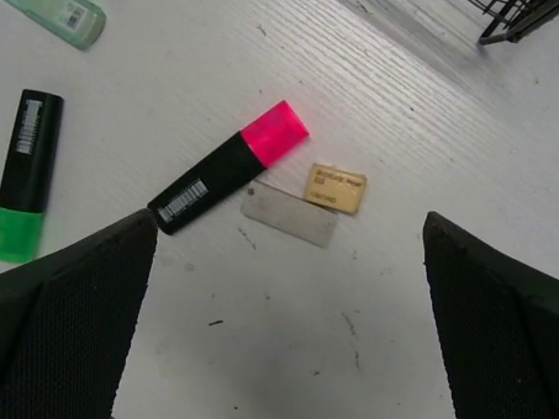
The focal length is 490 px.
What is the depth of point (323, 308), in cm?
29.2
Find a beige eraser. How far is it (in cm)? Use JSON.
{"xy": [336, 187], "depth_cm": 27.8}
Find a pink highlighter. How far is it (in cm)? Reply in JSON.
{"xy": [228, 166], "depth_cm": 27.8}
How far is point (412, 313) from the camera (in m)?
0.288
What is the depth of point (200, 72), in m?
0.293
